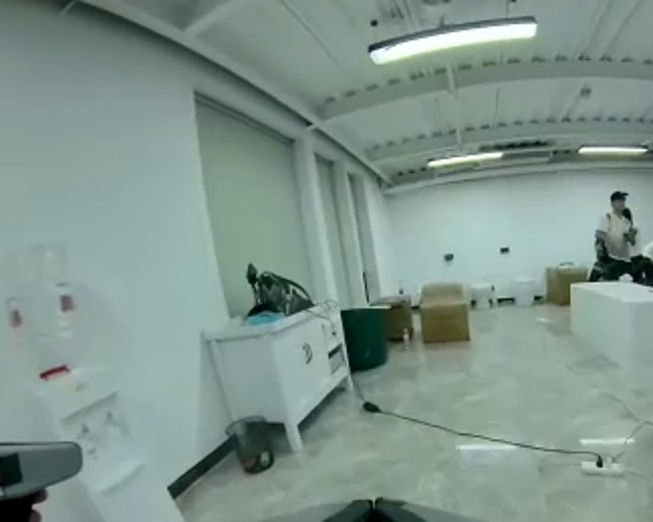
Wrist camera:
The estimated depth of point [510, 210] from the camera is 4.92 meters.
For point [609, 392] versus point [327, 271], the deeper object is point [327, 271].
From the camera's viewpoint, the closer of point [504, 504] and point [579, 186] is point [504, 504].
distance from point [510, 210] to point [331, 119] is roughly 3.51 meters
